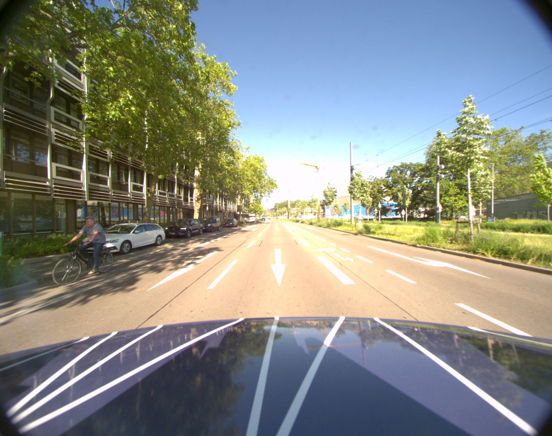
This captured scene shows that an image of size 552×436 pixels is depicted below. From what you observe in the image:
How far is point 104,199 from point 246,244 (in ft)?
51.5

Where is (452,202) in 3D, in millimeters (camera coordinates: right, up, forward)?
(32698, 3313, 36179)

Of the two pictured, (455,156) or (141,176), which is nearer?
(455,156)

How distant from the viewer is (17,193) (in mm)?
12728

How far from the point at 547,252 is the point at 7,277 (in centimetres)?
1618

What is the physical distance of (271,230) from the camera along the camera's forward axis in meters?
24.5

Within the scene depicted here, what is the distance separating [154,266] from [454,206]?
47.0m

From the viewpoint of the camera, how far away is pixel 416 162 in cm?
5142

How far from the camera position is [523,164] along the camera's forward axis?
128 ft

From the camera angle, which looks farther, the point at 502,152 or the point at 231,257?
the point at 502,152

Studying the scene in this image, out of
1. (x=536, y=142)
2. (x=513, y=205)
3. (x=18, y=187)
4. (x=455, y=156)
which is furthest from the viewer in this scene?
(x=536, y=142)

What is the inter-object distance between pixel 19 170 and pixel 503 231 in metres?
33.9

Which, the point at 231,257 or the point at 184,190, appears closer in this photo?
the point at 231,257

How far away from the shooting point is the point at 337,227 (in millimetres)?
21708

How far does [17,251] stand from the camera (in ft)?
26.9

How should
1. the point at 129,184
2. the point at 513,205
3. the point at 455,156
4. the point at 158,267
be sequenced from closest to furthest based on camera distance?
1. the point at 158,267
2. the point at 455,156
3. the point at 129,184
4. the point at 513,205

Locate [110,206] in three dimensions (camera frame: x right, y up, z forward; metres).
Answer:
(-17.20, 1.41, 20.01)

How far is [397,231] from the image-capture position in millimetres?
15885

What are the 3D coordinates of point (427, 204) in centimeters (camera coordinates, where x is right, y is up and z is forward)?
(3901, 411, 5040)

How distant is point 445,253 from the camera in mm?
7191

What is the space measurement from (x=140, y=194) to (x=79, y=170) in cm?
709

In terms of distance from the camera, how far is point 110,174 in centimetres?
1867

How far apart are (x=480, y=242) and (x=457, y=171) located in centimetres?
299
